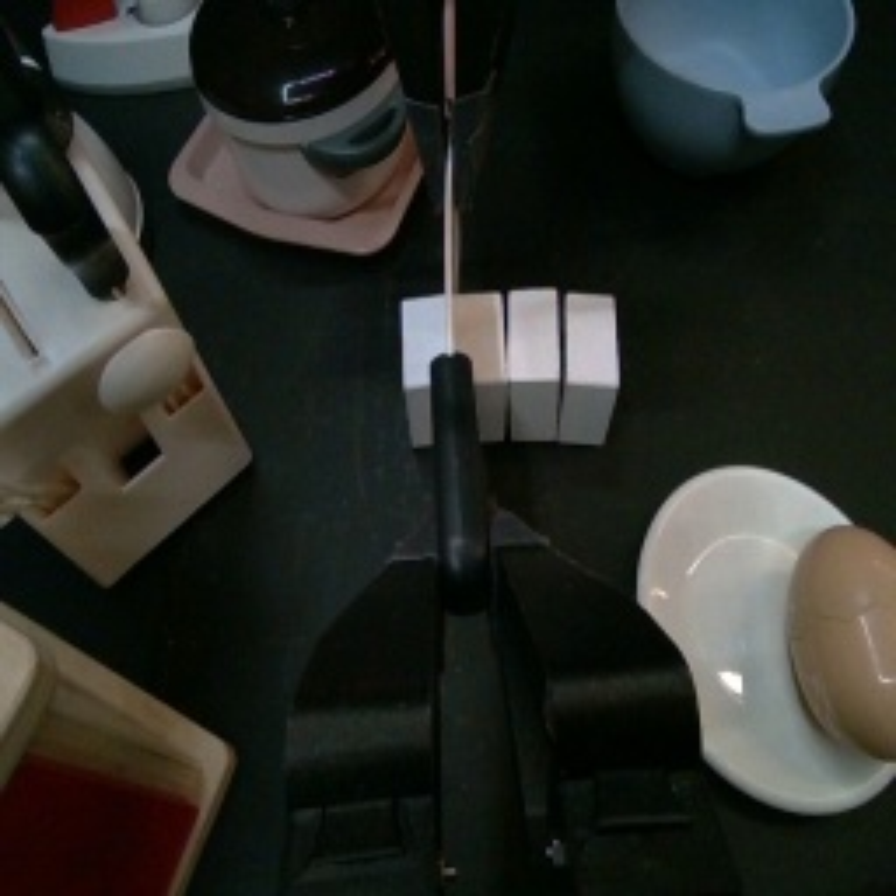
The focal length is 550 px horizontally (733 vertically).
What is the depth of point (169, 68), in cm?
31.4
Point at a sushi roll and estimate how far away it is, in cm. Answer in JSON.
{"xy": [537, 362], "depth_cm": 19.8}
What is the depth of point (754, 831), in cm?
16.8
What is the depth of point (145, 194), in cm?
28.8
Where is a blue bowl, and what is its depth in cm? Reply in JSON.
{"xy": [736, 64], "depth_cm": 29.9}
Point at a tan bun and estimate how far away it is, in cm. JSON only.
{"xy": [841, 614], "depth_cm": 15.9}
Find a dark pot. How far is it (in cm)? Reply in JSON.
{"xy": [309, 106], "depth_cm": 22.7}
